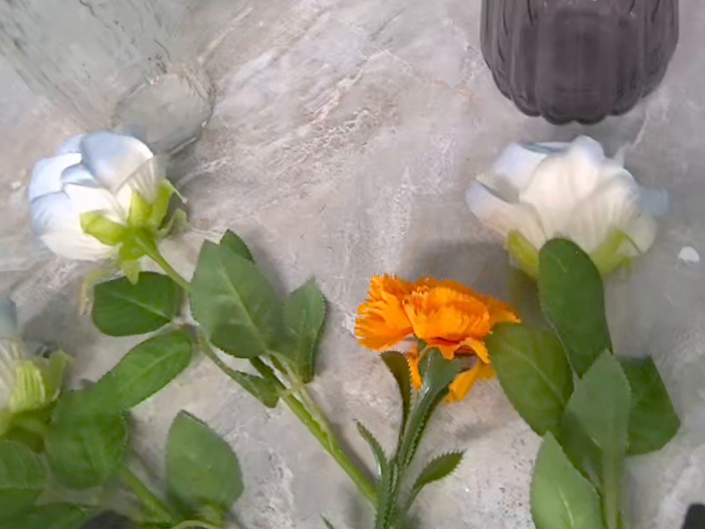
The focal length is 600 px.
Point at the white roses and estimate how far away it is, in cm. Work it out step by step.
Position in the image: (568, 199)
Edges: (504, 148), (625, 265)
Size in pixels = sqrt((625 - 504)^2 + (265 - 148)^2) = 168 px
Actual size ≈ 7.0 cm
Distance from the camera = focal length * actual size / size in pixels = 600 * 7.0 / 168 = 25.0 cm
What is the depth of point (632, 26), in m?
0.281
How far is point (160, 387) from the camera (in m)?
0.293
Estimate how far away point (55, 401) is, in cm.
30.4
